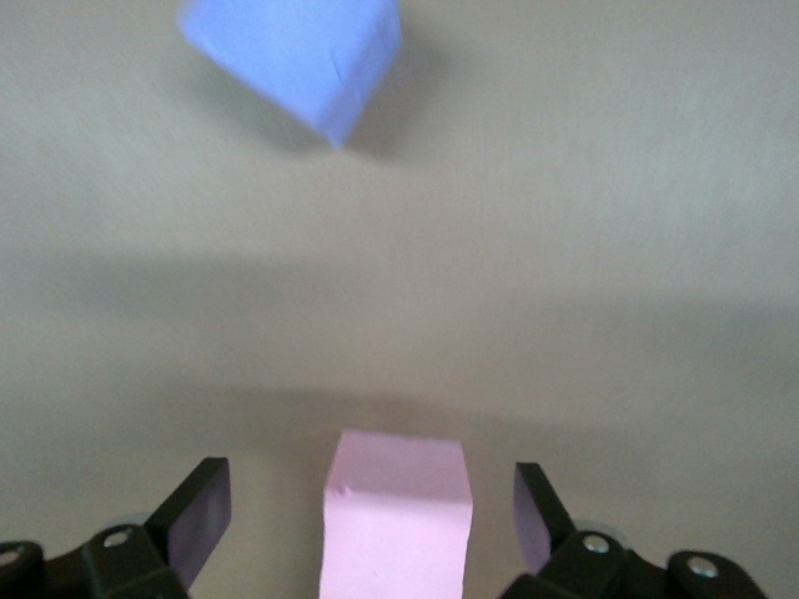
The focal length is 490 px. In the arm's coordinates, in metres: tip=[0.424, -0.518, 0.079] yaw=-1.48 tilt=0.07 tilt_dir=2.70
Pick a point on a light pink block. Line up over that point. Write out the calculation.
Light pink block: at (397, 512)
Where the gripper would land: (389, 398)
Gap right in the picture ≈ 0.006 m
Gap up in the picture ≈ -0.029 m
Picture right, in the arm's axes = (cos(yaw), sin(yaw)) = (cos(-1.48), sin(-1.48)) = (0.091, -0.996)
Picture up, in the arm's axes = (-sin(yaw), cos(yaw)) = (0.996, 0.091)
Move = gap right * picture right + gap up * picture up = 0.006 * (0.091, -0.996) + (-0.029) * (0.996, 0.091) = (-0.028, -0.009) m
New position = tip + move = (0.424, -0.518) + (-0.028, -0.009) = (0.396, -0.527) m
Length of the move = sqrt((-0.028)^2 + (-0.009)^2) = 0.029 m
Lined up already (within 0.02 m)? 0.029 >= 0.02, so no
